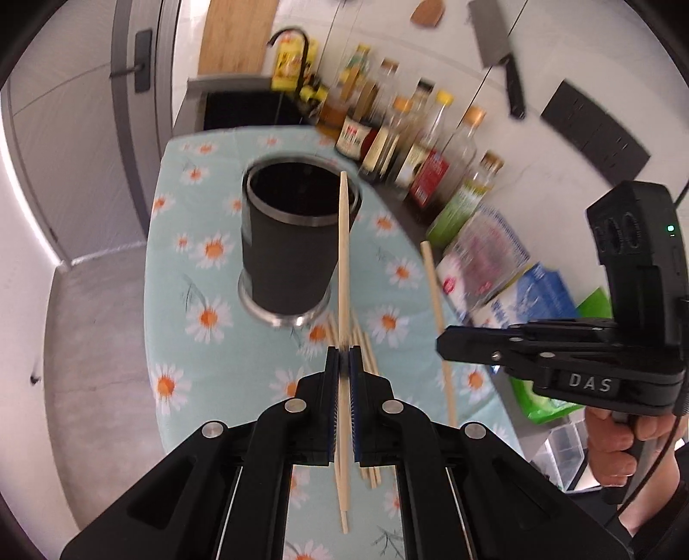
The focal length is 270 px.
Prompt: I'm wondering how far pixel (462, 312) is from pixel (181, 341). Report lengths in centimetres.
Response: About 39.8 cm.

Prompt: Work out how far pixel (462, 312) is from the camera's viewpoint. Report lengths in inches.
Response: About 15.5 in.

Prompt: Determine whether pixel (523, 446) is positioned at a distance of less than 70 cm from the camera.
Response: Yes.

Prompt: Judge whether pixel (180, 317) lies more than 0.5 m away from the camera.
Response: No.

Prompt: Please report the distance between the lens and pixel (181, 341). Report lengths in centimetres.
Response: About 26.1 cm.

